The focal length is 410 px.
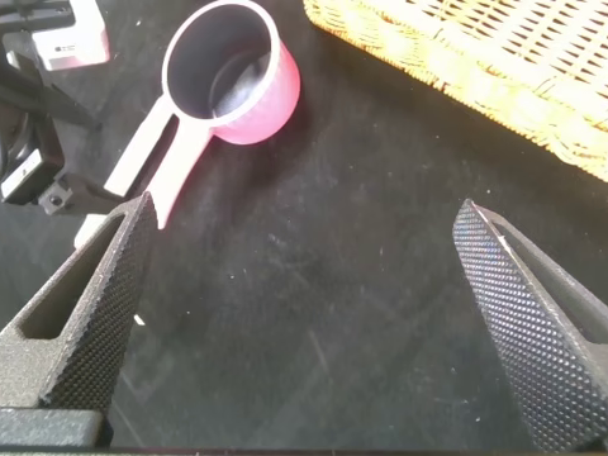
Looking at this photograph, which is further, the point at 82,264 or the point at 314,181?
the point at 314,181

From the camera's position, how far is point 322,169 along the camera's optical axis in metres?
0.29

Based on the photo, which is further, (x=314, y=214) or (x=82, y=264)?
(x=314, y=214)

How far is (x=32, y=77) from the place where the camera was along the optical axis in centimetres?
26.0

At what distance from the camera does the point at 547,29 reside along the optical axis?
248 millimetres

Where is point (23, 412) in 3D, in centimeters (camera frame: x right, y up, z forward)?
(-4.8, -3.1, 6.6)

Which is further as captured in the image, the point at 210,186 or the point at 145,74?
the point at 145,74

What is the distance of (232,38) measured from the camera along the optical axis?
30.8cm

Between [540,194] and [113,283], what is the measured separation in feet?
0.77

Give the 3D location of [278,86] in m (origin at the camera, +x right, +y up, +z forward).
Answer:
(-0.017, 0.092, 0.267)

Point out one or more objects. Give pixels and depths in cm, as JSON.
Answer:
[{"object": "pink scoop", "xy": [233, 76], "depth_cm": 32.6}]

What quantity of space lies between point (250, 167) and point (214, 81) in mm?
84

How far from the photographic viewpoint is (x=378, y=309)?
0.26 meters

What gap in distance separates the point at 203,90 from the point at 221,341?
196 millimetres

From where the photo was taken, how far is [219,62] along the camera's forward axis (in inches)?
12.82

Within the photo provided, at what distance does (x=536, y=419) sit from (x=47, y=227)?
41.0 cm

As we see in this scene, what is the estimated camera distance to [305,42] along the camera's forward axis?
1.013 feet

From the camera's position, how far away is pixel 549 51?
0.25 metres
